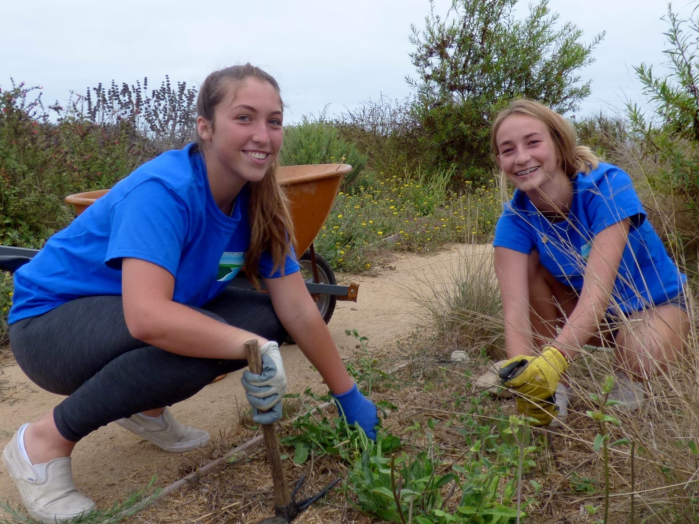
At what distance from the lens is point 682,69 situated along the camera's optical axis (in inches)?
131

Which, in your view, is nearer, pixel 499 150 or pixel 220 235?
pixel 220 235

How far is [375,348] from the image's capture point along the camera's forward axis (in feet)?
10.9

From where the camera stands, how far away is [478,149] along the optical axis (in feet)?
28.5

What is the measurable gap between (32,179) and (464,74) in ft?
18.1

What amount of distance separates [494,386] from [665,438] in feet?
1.94

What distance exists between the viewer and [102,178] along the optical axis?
567 cm

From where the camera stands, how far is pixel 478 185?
872 centimetres

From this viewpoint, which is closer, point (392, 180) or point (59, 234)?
point (59, 234)

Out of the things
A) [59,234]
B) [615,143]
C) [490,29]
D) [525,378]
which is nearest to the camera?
[525,378]

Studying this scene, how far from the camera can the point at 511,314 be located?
2236 mm

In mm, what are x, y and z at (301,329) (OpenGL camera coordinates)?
(-151, -214, -2095)

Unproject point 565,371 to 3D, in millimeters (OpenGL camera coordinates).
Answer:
(630, -319, -1900)

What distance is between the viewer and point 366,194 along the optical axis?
745 cm

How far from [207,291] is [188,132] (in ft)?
18.7

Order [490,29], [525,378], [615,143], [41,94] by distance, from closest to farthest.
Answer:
[525,378] < [615,143] < [41,94] < [490,29]

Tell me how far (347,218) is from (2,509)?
3.90 m

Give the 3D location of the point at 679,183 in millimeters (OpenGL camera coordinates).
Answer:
(1845, 437, -3579)

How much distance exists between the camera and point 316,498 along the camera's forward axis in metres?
1.83

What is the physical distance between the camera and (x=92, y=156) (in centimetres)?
569

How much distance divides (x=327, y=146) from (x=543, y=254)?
5.82 meters

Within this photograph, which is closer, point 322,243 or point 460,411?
point 460,411

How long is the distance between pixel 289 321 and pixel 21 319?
809mm
